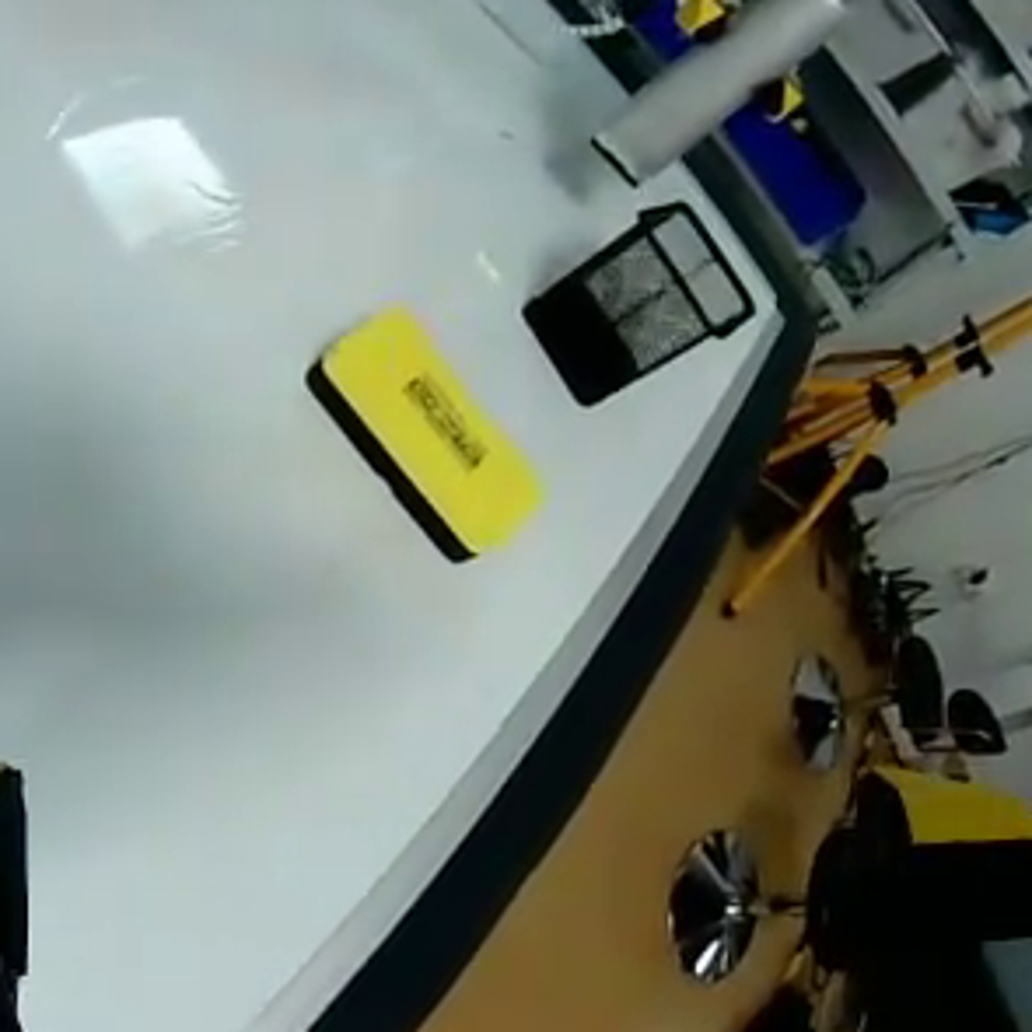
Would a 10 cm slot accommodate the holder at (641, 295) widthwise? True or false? true
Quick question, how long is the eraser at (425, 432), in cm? That's around 11.2 cm.
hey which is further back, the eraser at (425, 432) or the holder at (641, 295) That's the holder.
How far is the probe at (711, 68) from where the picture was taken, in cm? 37.3 cm from the camera.
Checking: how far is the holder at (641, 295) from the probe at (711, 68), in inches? Straight line: 6.1 in.
